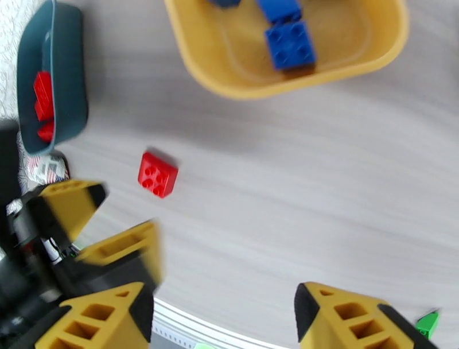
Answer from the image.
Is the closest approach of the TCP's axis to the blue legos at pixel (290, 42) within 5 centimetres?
nope
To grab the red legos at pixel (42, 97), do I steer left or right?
left
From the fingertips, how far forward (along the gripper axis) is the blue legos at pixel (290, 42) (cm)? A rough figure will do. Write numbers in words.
eleven centimetres
